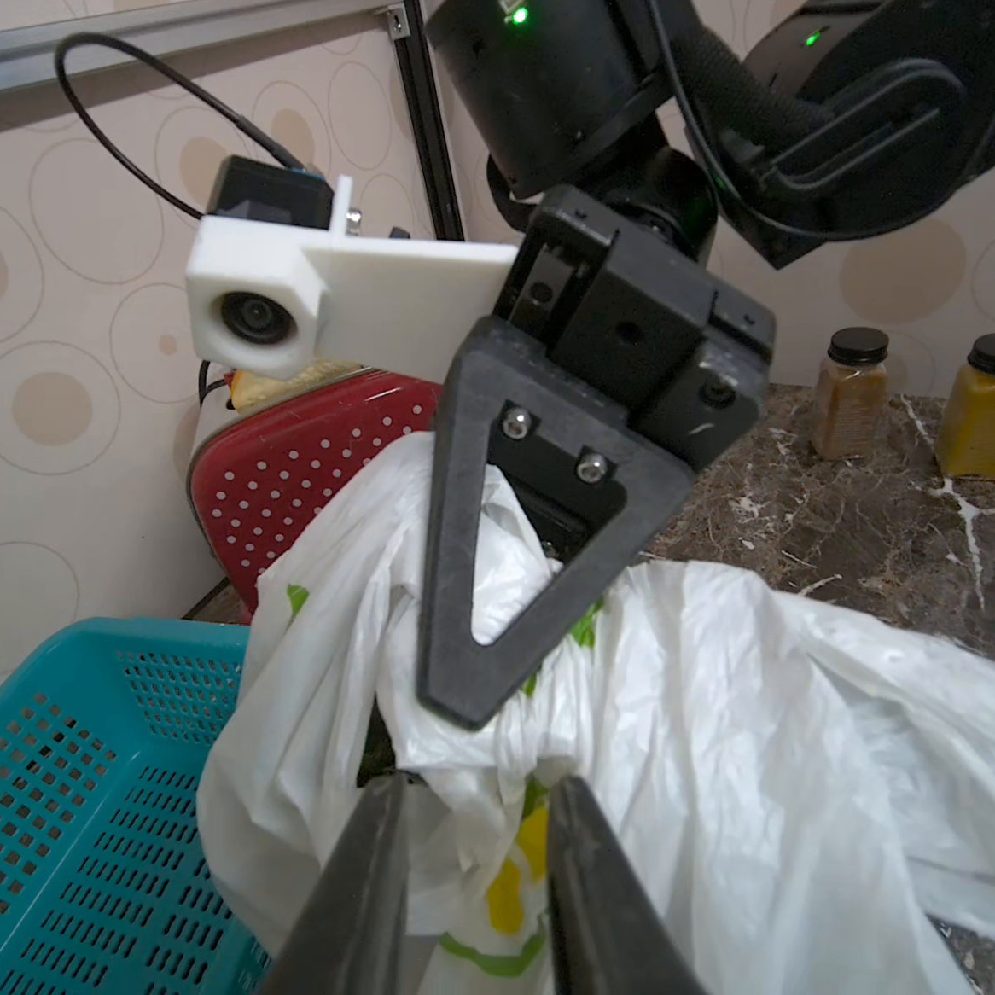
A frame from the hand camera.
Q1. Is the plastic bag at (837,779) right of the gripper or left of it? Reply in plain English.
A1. Compared with the jaws, the plastic bag at (837,779) is off to the right.

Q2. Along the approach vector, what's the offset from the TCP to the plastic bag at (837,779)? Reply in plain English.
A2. Along the tool axis, the plastic bag at (837,779) sits beyond the tool tip by 0.5 centimeters.

